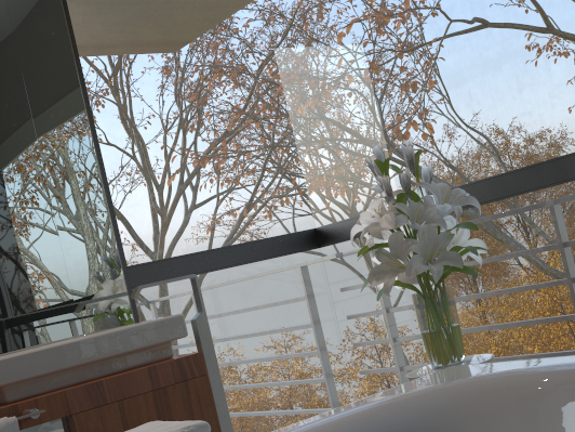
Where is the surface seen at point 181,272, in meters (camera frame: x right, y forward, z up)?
(-0.44, 4.00, -0.23)

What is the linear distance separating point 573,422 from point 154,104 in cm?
494

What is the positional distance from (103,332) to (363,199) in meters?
3.60

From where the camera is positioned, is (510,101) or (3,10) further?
(510,101)

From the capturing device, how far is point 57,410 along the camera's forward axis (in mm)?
3123

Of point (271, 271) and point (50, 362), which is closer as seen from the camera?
point (50, 362)

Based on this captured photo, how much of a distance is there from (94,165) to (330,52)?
30.7m

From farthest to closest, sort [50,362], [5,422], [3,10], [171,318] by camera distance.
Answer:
1. [3,10]
2. [171,318]
3. [50,362]
4. [5,422]

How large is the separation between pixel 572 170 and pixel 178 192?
2200 centimetres

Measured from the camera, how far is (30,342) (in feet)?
11.8

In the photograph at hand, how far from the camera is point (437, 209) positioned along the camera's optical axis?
10.2ft

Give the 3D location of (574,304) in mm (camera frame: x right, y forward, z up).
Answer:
(2064, 6744, -638)

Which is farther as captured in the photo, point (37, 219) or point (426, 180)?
point (37, 219)

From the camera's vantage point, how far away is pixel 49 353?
3204 mm

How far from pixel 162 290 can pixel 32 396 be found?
22.8 m

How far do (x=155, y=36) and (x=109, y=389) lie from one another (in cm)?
739

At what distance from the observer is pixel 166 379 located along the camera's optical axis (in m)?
3.35

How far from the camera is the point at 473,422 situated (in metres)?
2.54

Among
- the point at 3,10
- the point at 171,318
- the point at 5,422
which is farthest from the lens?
the point at 3,10

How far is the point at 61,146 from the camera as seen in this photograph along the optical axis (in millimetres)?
3795

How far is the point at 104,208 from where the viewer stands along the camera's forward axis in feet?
12.6

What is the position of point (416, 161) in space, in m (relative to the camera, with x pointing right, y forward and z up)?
(0.43, 3.19, 0.18)

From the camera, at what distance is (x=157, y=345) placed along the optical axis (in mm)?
3470
